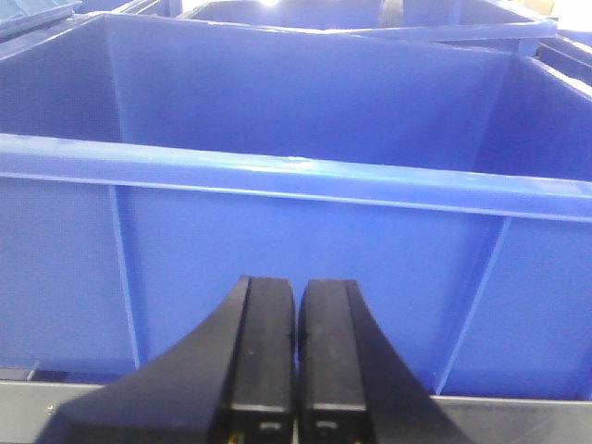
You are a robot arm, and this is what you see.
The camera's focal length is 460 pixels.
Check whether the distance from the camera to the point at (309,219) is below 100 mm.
no
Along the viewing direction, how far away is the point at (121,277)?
246 mm
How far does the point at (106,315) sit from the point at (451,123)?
435 mm
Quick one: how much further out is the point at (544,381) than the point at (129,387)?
225 mm
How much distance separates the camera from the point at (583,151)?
362 mm
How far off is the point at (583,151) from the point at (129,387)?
396 mm
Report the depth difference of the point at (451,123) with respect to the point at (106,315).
274 mm
